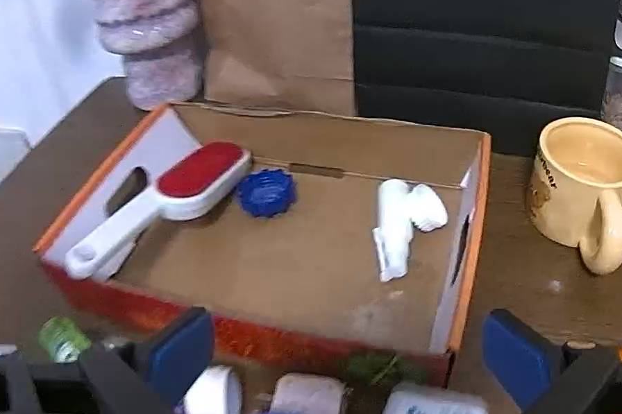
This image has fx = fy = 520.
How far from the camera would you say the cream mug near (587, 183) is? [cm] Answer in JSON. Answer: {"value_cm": 38.0}
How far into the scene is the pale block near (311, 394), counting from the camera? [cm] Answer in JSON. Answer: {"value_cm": 31.0}
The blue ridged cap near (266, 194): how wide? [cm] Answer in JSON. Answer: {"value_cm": 5.8}
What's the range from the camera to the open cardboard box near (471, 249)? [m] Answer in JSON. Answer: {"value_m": 0.344}
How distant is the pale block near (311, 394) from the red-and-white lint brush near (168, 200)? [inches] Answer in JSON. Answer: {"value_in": 8.4}
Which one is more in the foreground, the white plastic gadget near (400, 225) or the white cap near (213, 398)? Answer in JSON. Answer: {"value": "white cap"}
